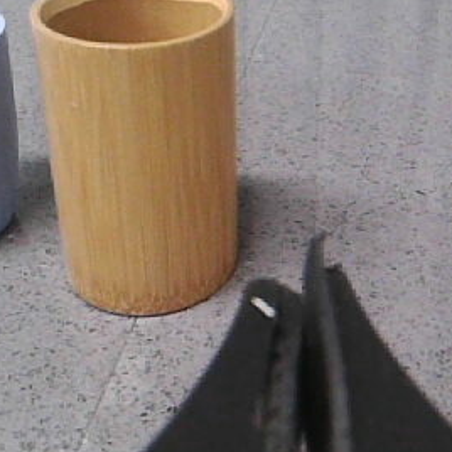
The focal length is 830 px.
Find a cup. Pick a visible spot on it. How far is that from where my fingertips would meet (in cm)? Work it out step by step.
Where the fingertips would meet: pixel (304, 340), depth ~ 11.7 cm
Cup: pixel (137, 48), depth ~ 31.0 cm
Forward = object depth - fingertip depth = 31.0 - 11.7 = 19.3 cm
Right of the fingertips ~ -5.7 cm
Down from the fingertips ~ -5.6 cm
Distance = sqrt(forward**2 + right**2 + down**2) = sqrt(19.3**2 + (-5.7)**2 + (-5.6)**2) = 20.9 cm
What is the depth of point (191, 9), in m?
0.371
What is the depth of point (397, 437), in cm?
7.4
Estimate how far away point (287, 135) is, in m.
0.504
